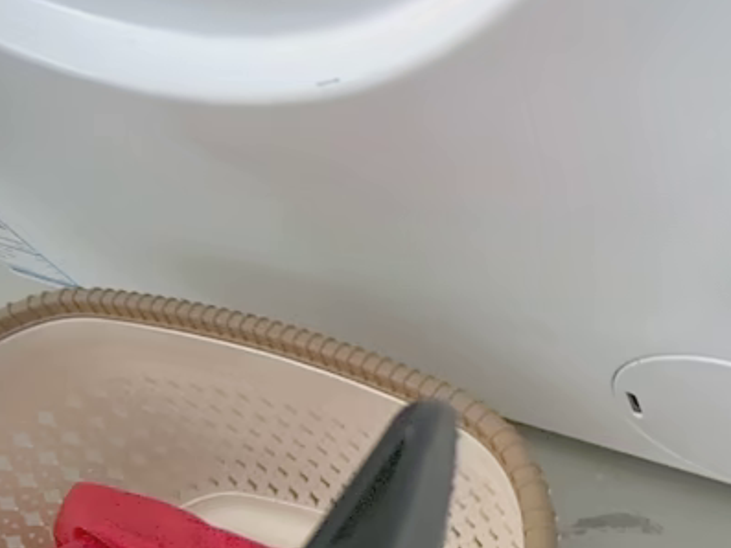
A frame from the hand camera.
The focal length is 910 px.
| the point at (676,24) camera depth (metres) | 0.191 |
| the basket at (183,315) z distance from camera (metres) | 0.397 |
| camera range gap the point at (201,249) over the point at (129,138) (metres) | 0.061 |
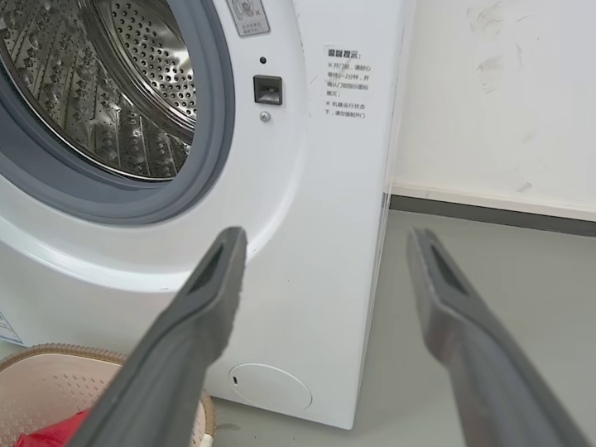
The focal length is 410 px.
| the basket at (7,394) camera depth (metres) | 0.521 |
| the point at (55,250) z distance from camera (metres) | 0.519 |
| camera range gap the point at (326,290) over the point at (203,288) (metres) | 0.316 |
